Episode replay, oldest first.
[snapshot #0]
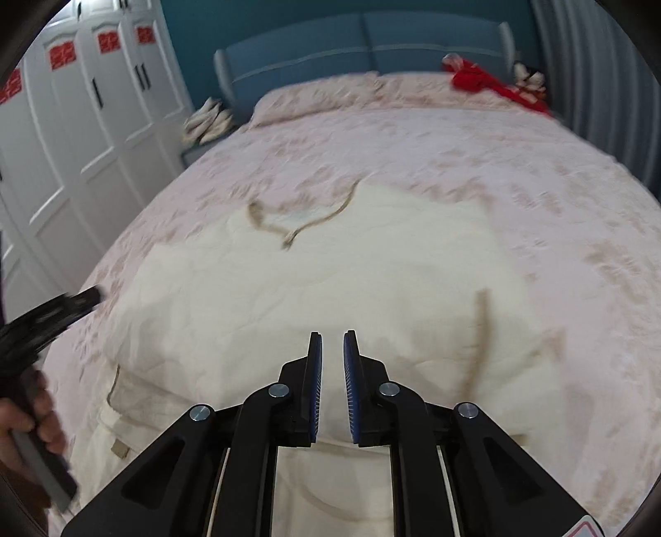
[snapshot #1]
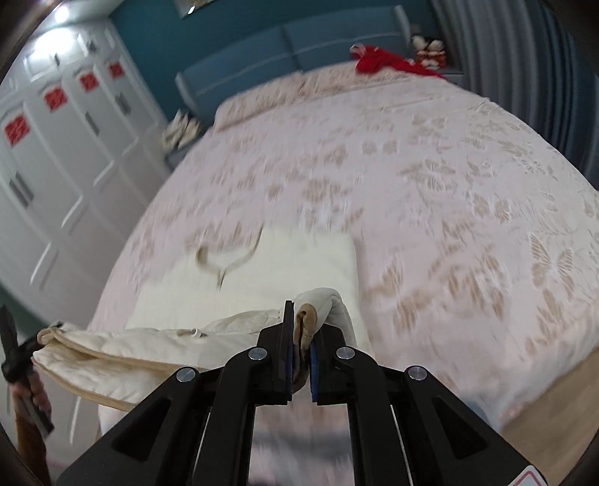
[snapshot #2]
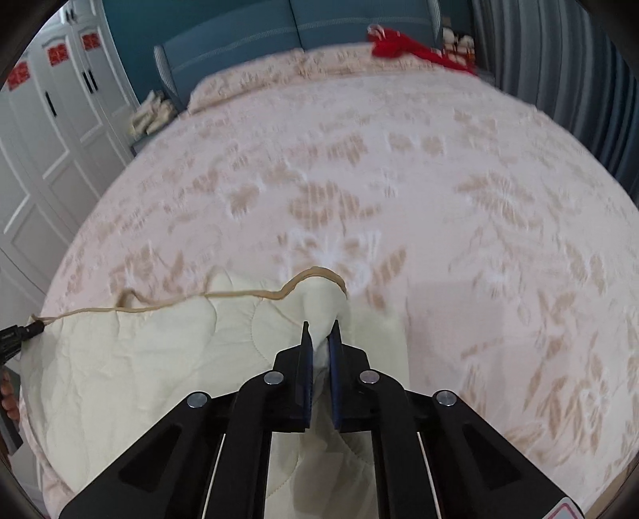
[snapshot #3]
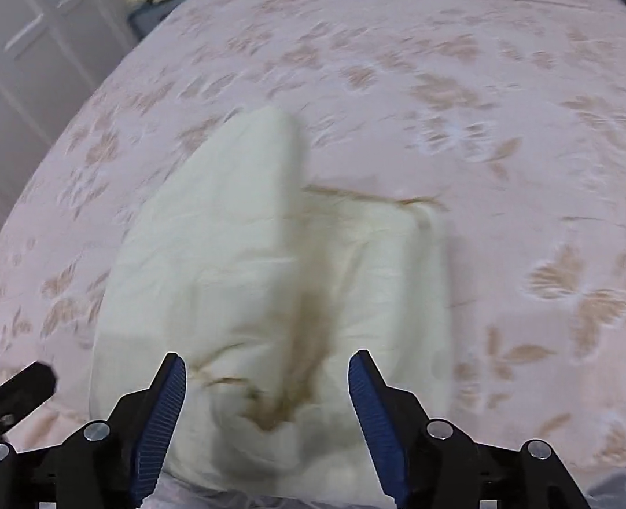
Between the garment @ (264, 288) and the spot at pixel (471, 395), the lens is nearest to the garment @ (264, 288).
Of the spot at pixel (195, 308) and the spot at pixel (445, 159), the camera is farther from the spot at pixel (445, 159).
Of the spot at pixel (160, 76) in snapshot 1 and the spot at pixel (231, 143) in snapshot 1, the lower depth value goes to the spot at pixel (231, 143) in snapshot 1.
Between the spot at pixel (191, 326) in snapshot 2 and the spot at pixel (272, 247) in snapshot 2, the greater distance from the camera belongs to the spot at pixel (272, 247) in snapshot 2.
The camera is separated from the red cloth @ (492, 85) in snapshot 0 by 81.6 centimeters.
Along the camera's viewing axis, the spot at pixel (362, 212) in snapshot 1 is 44.5 centimeters out.
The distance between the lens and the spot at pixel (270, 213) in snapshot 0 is 41.6 centimeters.
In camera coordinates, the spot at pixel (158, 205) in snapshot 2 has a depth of 44.6 centimeters.
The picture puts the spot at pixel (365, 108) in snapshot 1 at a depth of 83.6 centimeters.
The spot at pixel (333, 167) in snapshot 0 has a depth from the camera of 50.8 centimeters.
